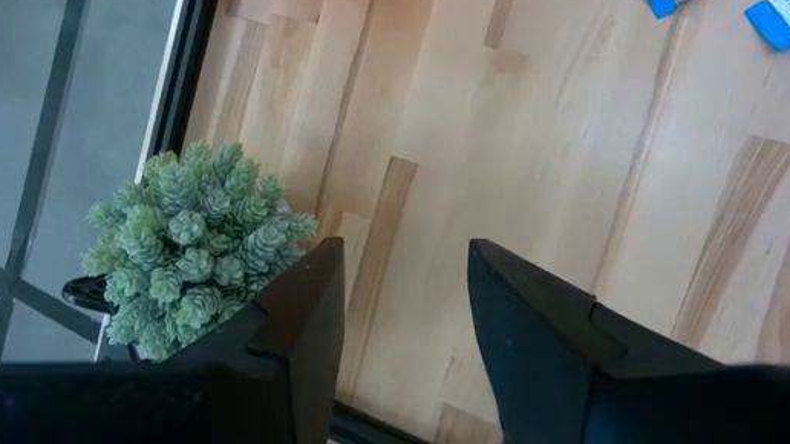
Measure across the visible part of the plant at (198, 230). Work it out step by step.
True size ≈ 12.3 cm
Endpoints: (111, 302), (265, 176)
Apparent size = √((265 − 111)² + (302 − 176)²) = 199 px
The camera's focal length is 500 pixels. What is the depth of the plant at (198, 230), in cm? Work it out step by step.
Distance from the camera = focal length × true size / apparent size = 500 × 12.3 / 199 = 30.9 cm
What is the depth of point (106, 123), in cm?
150.3
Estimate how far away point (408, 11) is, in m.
0.38
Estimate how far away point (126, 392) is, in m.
0.04
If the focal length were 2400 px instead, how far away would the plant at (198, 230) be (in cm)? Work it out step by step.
Distance from the camera = focal length × true size / apparent size = 2400 × 12.3 / 199 = 148.3 cm
